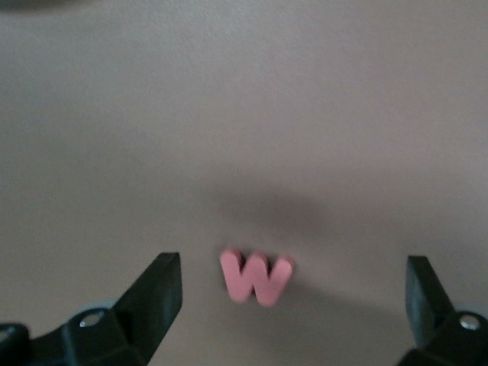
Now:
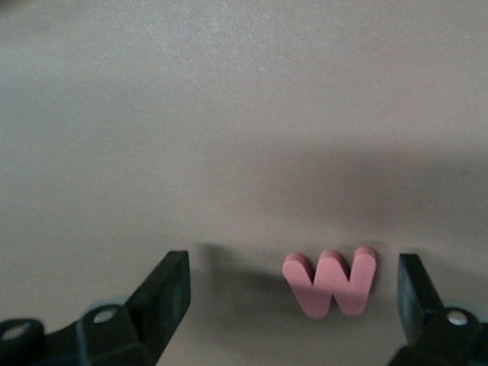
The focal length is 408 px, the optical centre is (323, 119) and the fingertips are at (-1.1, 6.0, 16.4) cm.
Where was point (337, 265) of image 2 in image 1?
[262, 265]
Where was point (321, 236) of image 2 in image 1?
[257, 241]
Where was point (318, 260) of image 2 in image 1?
[249, 259]
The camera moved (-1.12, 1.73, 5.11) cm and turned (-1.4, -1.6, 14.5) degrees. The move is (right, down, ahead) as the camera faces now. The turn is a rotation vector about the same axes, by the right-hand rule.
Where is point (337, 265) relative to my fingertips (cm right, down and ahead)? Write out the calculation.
Match in image 1: (262, 265)
Lens distortion: small
Corrected for the turn = (262, 265) rotated by (1.4, 1.6, -14.5) degrees = (311, 263)
Disparity in x = 311 - 337 = -26 px
Pixels from centre = 311 - 323 = -12 px
Depth = (focal length * move right - pixels from centre * move ahead) / disparity = (408 * (-1.12) - (-12) * 5.11) / (-26) = (-456.96 - (-61.32)) / (-26) = -395.64 / (-26) = 15.2 cm
Right of the camera = (x - centre x) * depth / focal length = (337 - 323) * 15.2 / 408 = 0.5 cm
Down from the camera = (y - centre y) * depth / focal length = (265 - 119) * 15.2 / 408 = 5.4 cm
From the fingertips = (right, down, depth) - fingertips = (0.5, 5.4, 15.2) - (-1.1, 6.0, 16.4) = (1.6, -0.6, -1.2) cm
Is that point where the fingertips would close? yes
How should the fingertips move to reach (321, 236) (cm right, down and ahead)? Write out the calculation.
Match in image 1: (257, 241)
Lens distortion: small
Corrected for the turn = (257, 241) rotated by (1.4, 1.6, -14.5) degrees = (300, 241)
Disparity in x = 300 - 321 = -21 px
Pixels from centre = 300 - 323 = -23 px
Depth = (focal length * move right - pixels from centre * move ahead) / disparity = (408 * (-1.12) - (-23) * 5.11) / (-21) = (-456.96 - (-117.53)) / (-21) = -339.43 / (-21) = 16.2 cm
Right of the camera = (x - centre x) * depth / focal length = (321 - 323) * 16.2 / 408 = -0.1 cm
Down from the camera = (y - centre y) * depth / focal length = (236 - 119) * 16.2 / 408 = 4.6 cm
From the fingertips = (right, down, depth) - fingertips = (-0.1, 4.6, 16.2) - (-1.1, 6.0, 16.4) = (1.0, -1.4, -0.2) cm
Is that point where the fingertips would close? maybe
